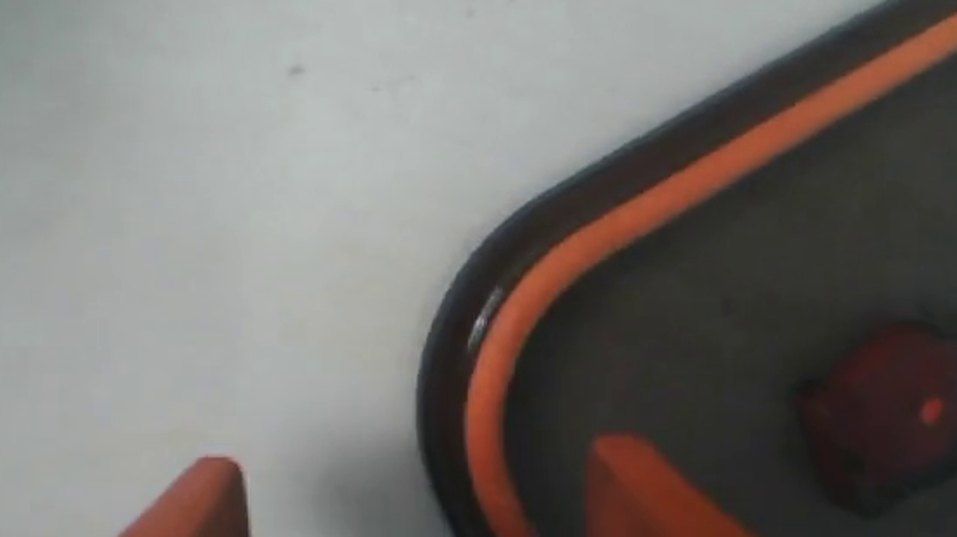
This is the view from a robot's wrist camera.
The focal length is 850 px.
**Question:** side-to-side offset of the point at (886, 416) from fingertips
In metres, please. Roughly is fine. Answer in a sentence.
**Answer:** That's 0.09 m right.

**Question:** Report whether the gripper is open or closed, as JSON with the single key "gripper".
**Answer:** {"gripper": "open"}

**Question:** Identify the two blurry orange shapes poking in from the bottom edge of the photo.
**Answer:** They are the fingertips of the gripper.

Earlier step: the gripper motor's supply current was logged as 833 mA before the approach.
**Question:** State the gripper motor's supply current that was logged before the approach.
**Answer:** The logged supply current was 833 mA.

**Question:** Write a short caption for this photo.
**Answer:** Gripper above a dark, orange-trimmed object

